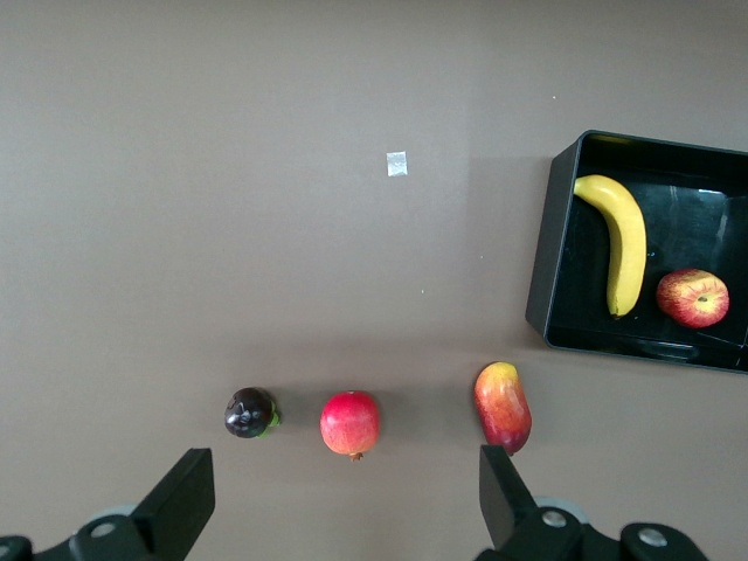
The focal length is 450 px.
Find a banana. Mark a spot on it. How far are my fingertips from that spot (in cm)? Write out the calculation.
Where the fingertips would meet: at (349, 456), depth ≈ 16.4 cm
Banana: at (601, 192), depth ≈ 55.1 cm
Ahead = object depth − fingertip depth = 55.1 − 16.4 = 38.7 cm
Right of the fingertips ≈ 28.4 cm
Down from the fingertips ≈ -17.7 cm
Distance = √(ahead² + right² + down²) = √(38.7² + 28.4² + (-17.7)²) = 51.2 cm
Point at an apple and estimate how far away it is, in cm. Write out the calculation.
Position in the image: (692, 295)
Opposite edges: (693, 268), (693, 327)
Size in the image = 327 − 268 = 59 px
Real size ≈ 7.3 cm
Depth = focal length × real size ÷ size in the image = 450 × 7.3 ÷ 59 = 55.7 cm
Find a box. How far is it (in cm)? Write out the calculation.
Position in the image: (690, 189)
Opposite edges: (634, 357), (663, 140)
Size in the image = √((663 − 634)² + (357 − 140)²) = 219 px
Real size ≈ 26.9 cm
Depth = focal length × real size ÷ size in the image = 450 × 26.9 ÷ 219 = 55.3 cm
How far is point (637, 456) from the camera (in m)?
0.624
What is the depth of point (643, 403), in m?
0.616
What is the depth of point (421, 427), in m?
0.619
